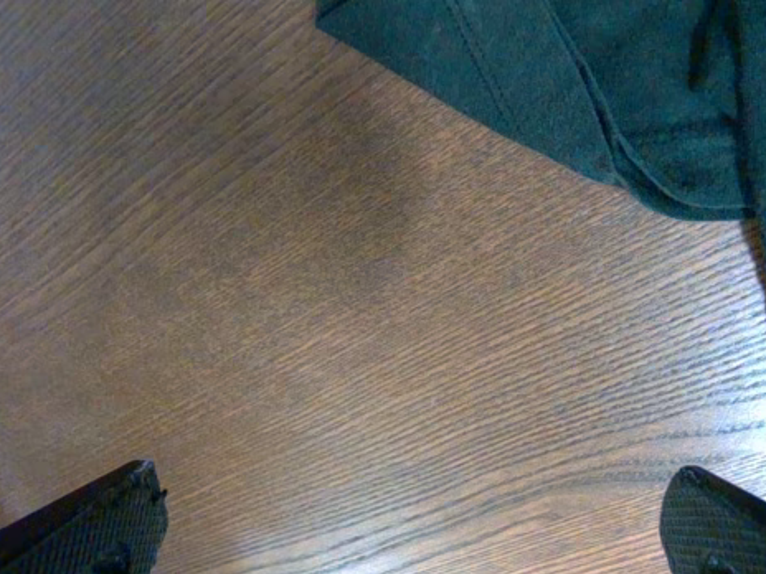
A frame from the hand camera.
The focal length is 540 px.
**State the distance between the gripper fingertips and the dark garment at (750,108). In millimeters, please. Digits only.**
139

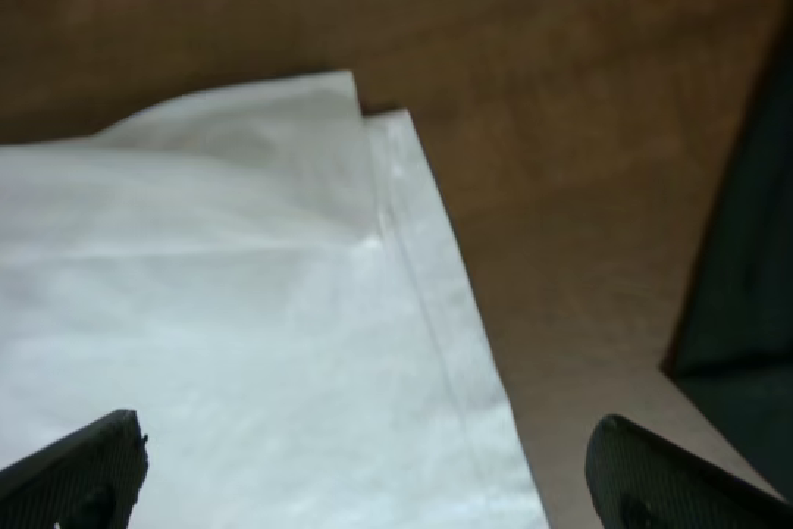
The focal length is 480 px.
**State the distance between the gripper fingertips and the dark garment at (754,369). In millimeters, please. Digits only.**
168

